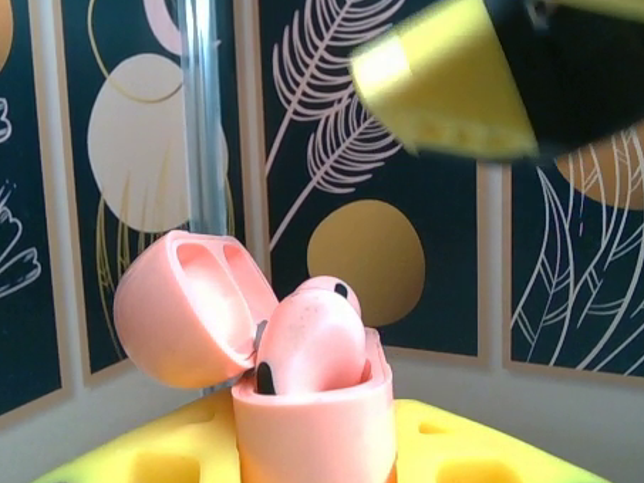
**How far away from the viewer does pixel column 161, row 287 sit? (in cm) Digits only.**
7.2

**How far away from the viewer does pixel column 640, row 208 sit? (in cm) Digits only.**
63.1

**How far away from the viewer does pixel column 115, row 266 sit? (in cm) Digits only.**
73.7

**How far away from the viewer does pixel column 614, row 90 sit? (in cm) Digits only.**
17.3

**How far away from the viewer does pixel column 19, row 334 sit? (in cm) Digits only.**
61.4

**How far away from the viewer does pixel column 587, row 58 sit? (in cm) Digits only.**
18.0

